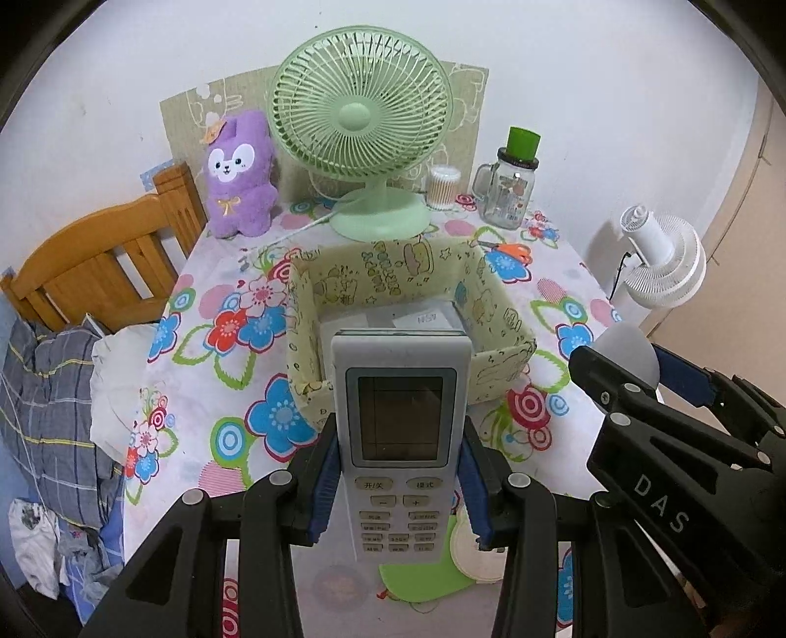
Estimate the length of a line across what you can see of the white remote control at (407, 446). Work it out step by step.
True size ≈ 4.2 cm
Endpoints: (339, 446), (460, 446)
Size in the image = 460 − 339 = 121 px
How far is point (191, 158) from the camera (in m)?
0.394
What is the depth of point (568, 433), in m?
0.283
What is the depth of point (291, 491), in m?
0.072
